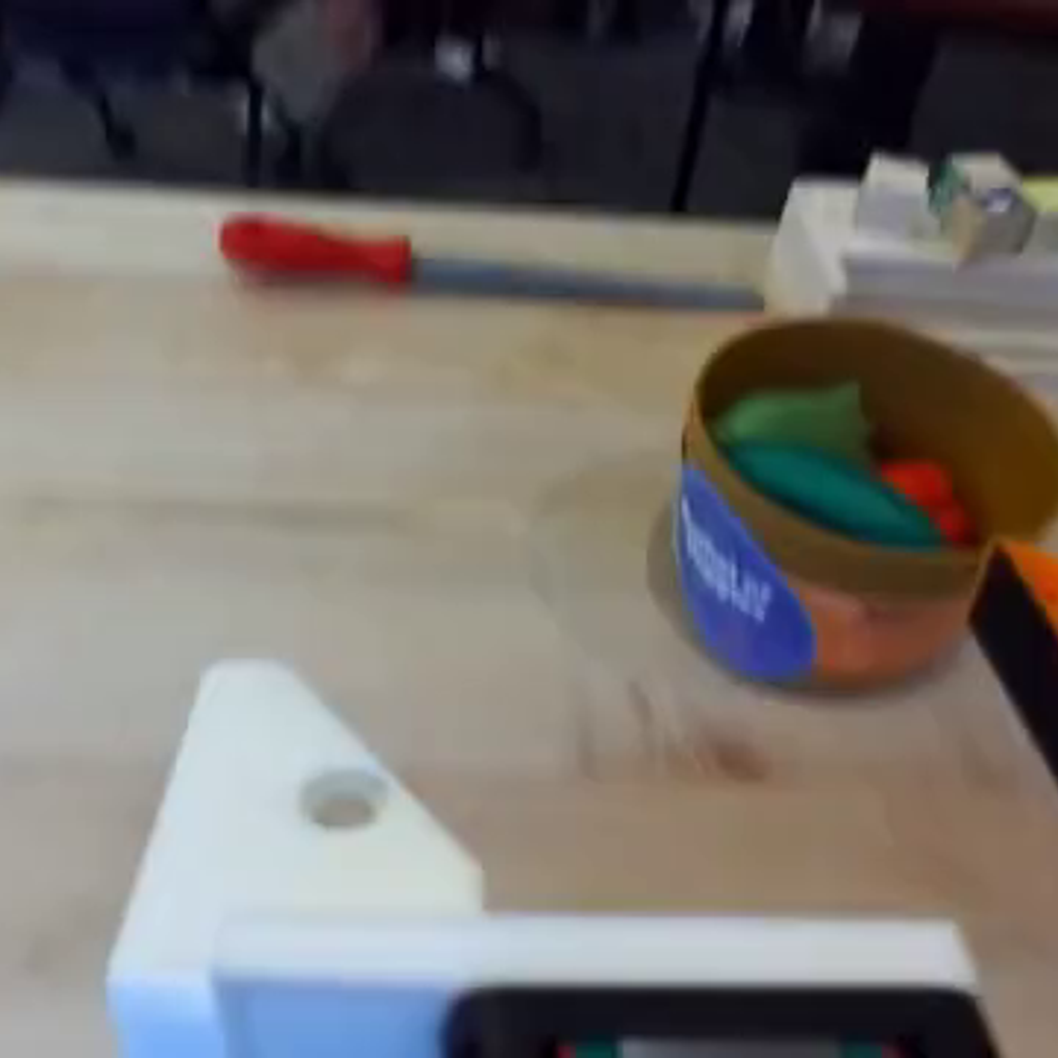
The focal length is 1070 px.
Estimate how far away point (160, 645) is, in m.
0.423
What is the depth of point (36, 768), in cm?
38.4
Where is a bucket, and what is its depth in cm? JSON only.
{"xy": [824, 612], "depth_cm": 37.7}
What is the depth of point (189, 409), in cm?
52.2
